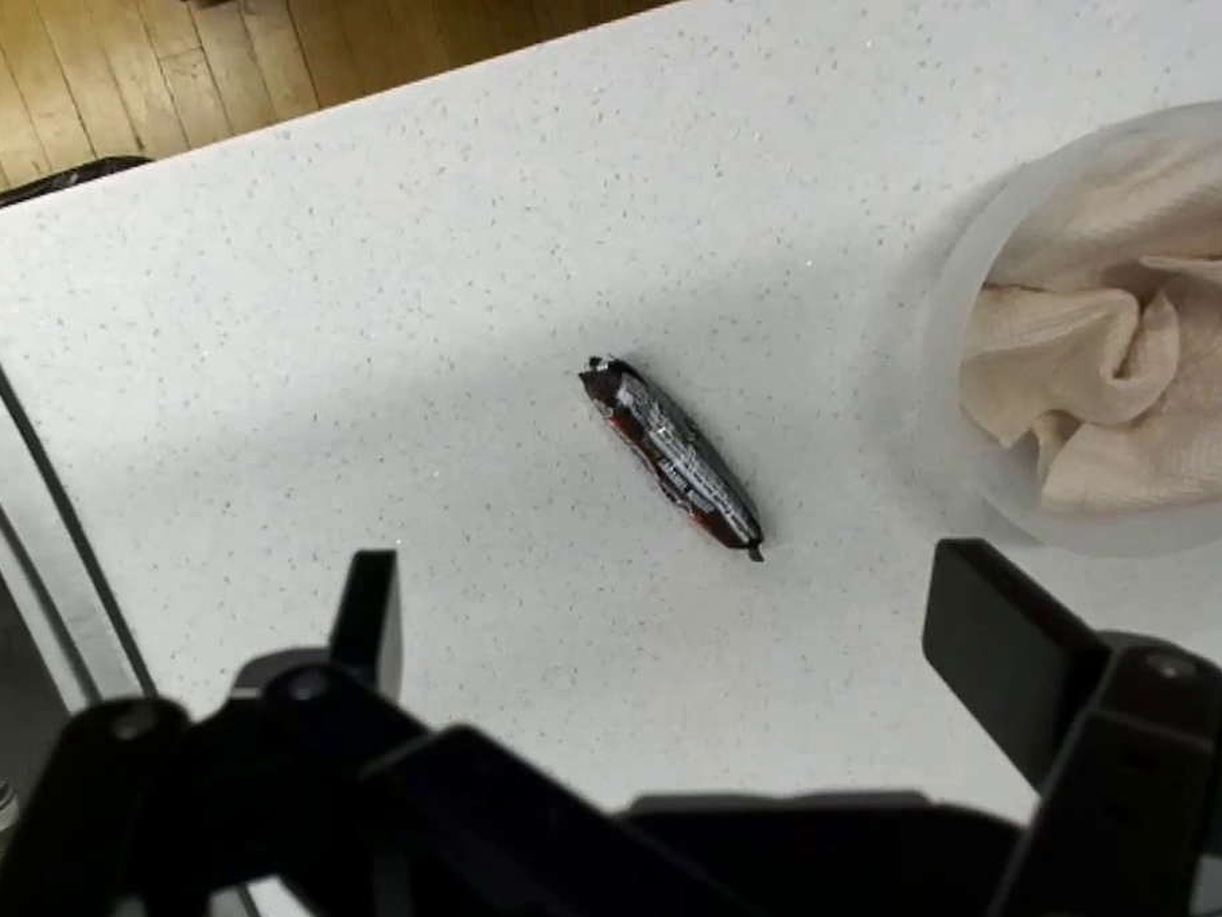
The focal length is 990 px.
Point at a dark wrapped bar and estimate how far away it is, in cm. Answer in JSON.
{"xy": [672, 457], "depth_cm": 49.3}
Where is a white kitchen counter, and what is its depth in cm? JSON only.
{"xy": [365, 431], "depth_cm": 49.9}
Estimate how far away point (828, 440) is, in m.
0.518
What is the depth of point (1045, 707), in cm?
12.8
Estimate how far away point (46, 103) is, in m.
1.369
